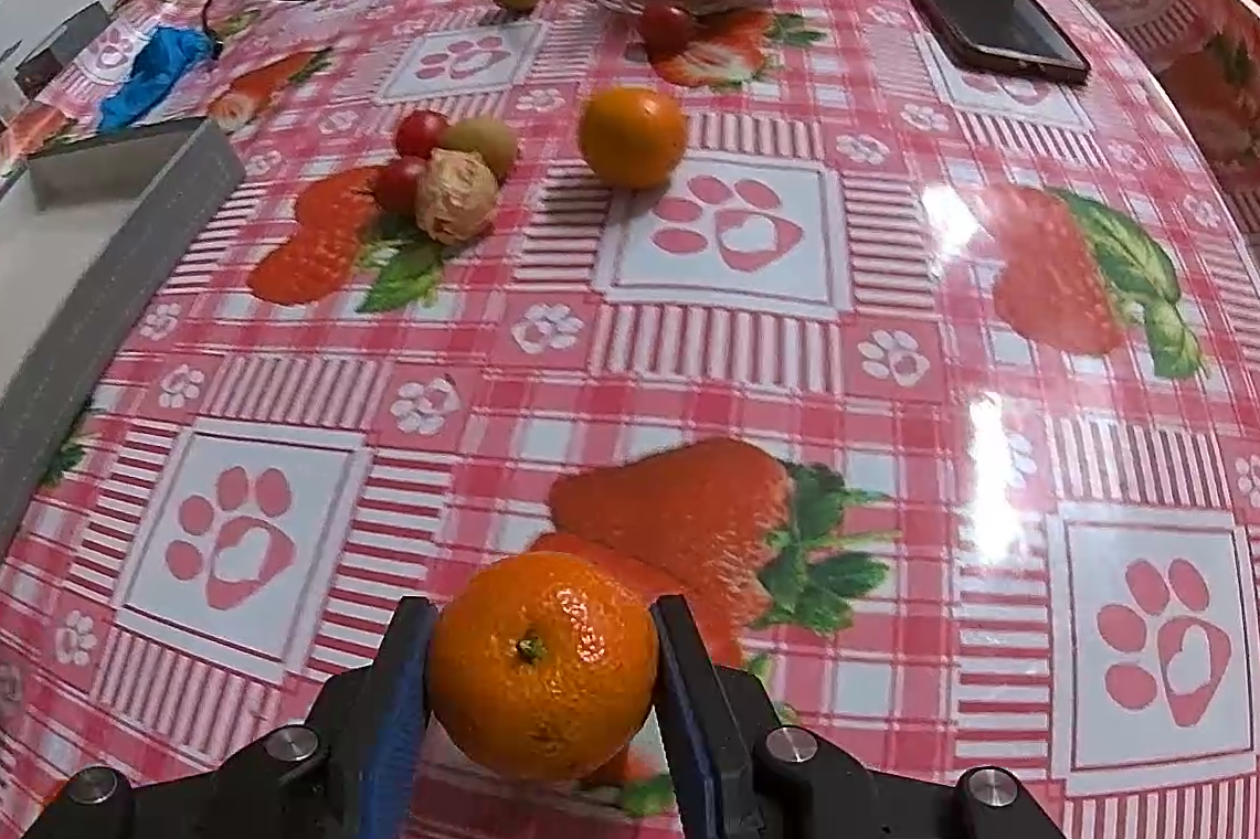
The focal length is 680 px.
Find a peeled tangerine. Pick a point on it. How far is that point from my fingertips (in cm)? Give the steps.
Where the fingertips would meet: at (548, 627), depth ≈ 12.9 cm
Peeled tangerine: at (458, 191), depth ≈ 19.5 cm
Forward = object depth − fingertip depth = 19.5 − 12.9 = 6.6 cm
Right of the fingertips ≈ -2.6 cm
Down from the fingertips ≈ -11.1 cm
Straight-line distance = √(forward² + right² + down²) = √(6.6² + (-2.6)² + (-11.1)²) = 13.2 cm
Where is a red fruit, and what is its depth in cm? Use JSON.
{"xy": [415, 136], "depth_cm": 22.7}
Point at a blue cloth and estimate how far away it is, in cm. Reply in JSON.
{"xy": [170, 51], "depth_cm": 35.4}
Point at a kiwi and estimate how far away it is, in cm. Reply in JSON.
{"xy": [483, 136], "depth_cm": 20.8}
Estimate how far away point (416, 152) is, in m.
0.229
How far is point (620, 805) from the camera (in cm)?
12.2
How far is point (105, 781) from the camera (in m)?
0.062
